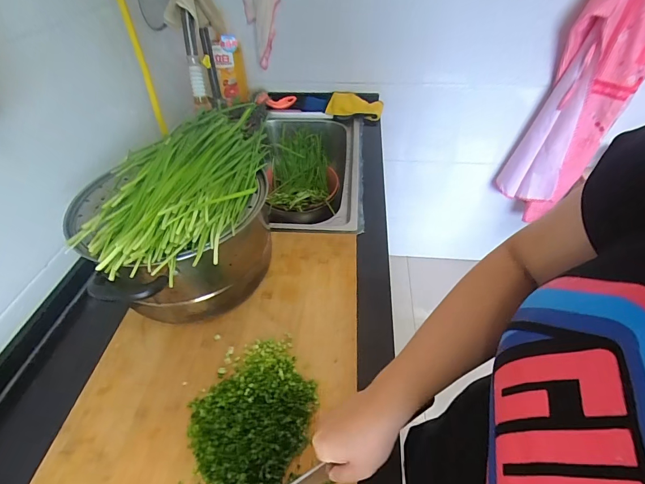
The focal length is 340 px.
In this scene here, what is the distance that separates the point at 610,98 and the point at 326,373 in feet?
3.988

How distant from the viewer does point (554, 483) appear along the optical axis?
158mm

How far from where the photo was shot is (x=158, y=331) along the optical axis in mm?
548

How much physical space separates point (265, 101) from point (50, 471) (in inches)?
43.27

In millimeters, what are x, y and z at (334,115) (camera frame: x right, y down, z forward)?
(40, -409, 1111)

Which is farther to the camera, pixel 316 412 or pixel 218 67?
pixel 218 67

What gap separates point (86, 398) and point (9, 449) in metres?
0.148

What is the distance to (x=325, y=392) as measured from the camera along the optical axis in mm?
475

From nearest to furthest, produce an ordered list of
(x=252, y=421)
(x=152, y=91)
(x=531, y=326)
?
(x=531, y=326) < (x=252, y=421) < (x=152, y=91)

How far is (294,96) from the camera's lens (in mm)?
1150

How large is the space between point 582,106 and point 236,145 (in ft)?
3.614

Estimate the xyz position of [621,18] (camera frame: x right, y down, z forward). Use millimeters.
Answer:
(802, -599, 924)

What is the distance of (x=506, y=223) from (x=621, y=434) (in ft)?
4.919

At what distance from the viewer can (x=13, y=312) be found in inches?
21.63

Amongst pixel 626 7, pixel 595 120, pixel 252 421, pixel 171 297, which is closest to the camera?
pixel 252 421

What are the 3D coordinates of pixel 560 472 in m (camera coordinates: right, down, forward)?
(0.110, 0.106, 0.158)

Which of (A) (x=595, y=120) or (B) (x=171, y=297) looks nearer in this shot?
(B) (x=171, y=297)

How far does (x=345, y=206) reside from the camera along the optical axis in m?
0.809

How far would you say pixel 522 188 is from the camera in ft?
4.052

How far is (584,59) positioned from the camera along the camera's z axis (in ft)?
3.278

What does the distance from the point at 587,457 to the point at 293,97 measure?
117.8 cm

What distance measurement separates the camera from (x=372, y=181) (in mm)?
1103

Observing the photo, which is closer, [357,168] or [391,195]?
[357,168]
